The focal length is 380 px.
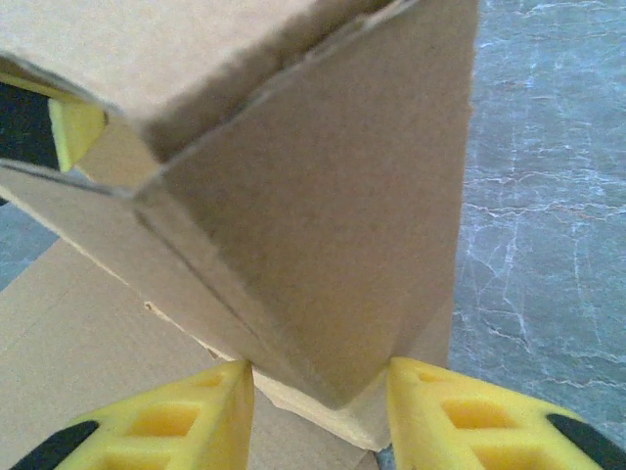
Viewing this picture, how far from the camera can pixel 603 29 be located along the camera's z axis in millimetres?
210

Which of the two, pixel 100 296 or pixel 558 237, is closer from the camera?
pixel 558 237

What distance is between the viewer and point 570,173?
17.2 centimetres

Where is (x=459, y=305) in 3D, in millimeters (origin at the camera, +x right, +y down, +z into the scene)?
(58, 30, 157)

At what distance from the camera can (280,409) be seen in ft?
0.510

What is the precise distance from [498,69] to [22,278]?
0.326m

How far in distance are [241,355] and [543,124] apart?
0.606 ft

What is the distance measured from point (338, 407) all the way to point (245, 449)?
0.91 inches

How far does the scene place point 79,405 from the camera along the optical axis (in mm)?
187

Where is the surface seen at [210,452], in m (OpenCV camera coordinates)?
(-0.017, 0.035, 0.061)

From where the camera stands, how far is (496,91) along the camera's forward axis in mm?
210

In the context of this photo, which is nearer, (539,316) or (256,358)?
(256,358)

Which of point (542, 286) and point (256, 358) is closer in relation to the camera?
point (256, 358)

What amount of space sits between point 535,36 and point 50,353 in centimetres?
33.2

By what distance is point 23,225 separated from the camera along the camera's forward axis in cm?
28.2

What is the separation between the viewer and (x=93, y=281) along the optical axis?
0.751ft

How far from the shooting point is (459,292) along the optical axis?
0.523ft

